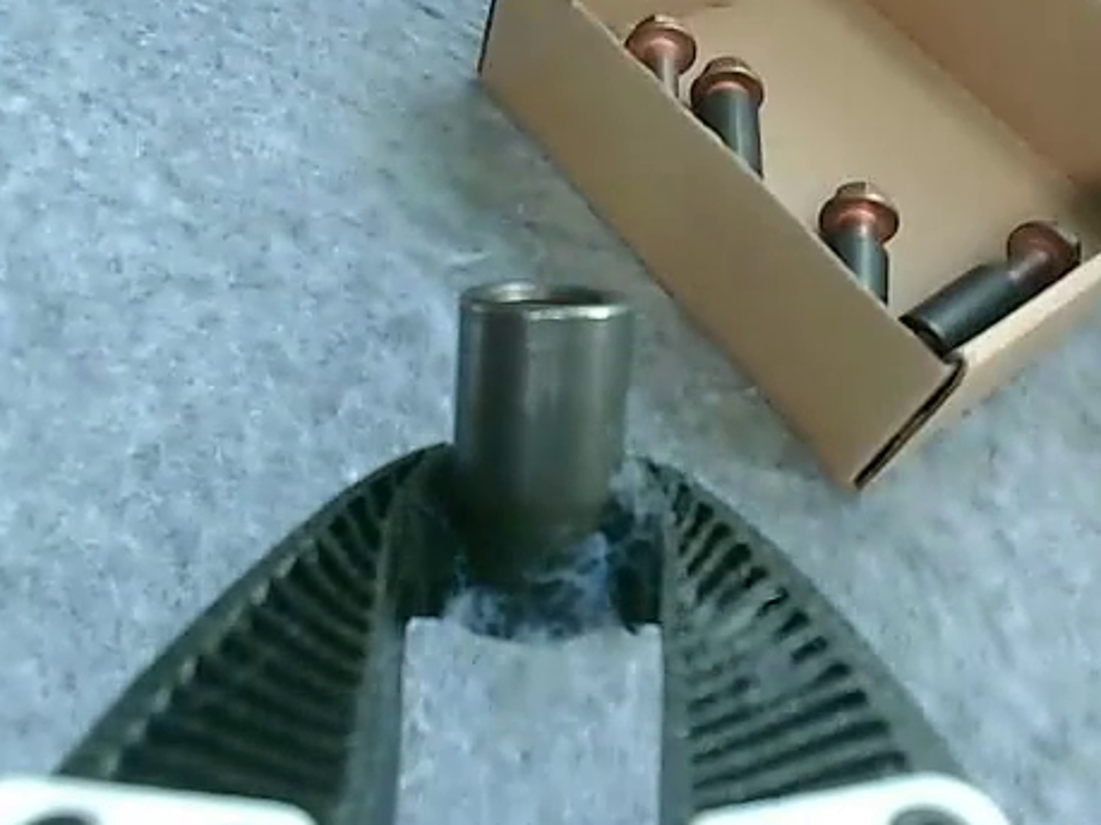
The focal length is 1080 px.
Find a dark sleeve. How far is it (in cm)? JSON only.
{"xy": [548, 406], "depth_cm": 10.3}
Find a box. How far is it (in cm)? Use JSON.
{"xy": [1049, 58], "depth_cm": 32.5}
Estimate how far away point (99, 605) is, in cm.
18.8
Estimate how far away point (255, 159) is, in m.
0.259
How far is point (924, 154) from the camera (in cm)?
32.3
